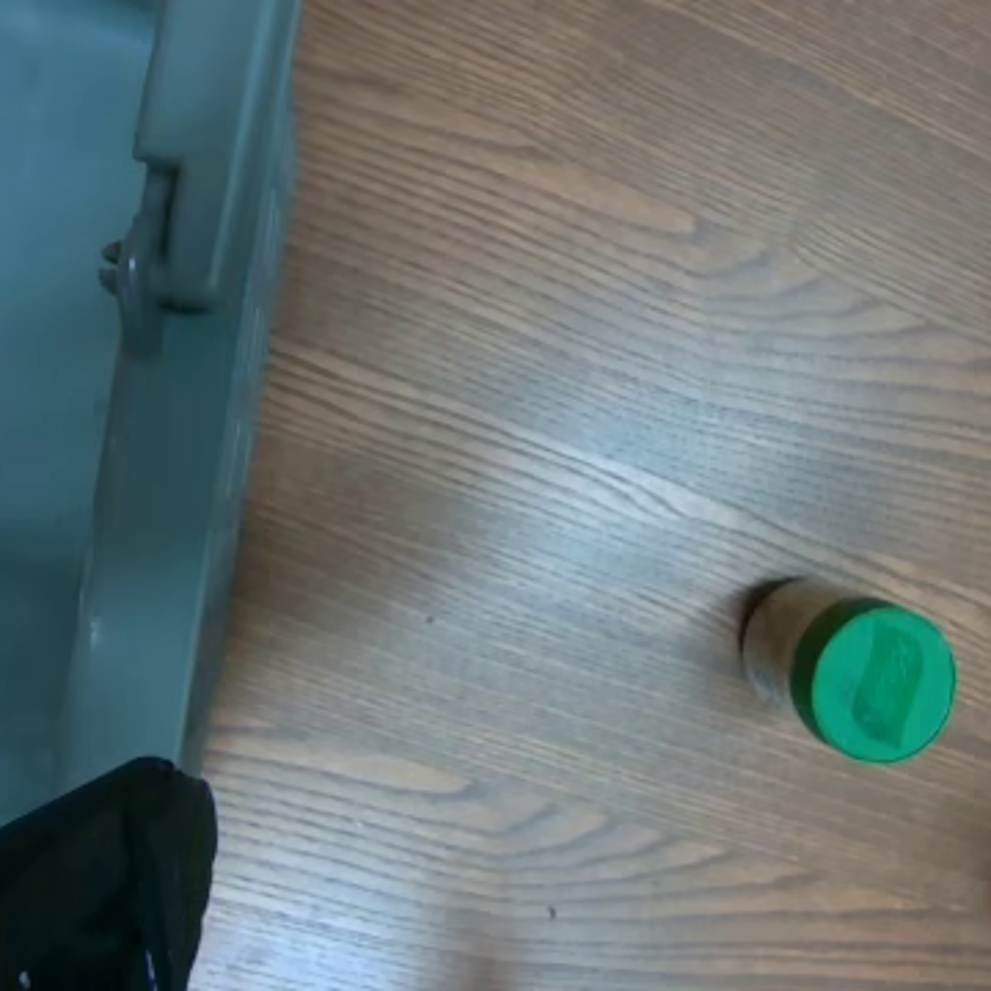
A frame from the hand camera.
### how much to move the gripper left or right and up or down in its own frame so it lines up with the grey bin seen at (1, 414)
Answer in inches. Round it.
10 to the left, 2 down

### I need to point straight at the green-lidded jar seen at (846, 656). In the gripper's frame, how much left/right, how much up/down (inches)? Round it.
3 to the right, 6 down

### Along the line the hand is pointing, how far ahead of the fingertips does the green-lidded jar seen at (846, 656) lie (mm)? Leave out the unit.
225

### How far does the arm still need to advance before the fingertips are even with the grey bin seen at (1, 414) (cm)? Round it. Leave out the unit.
27

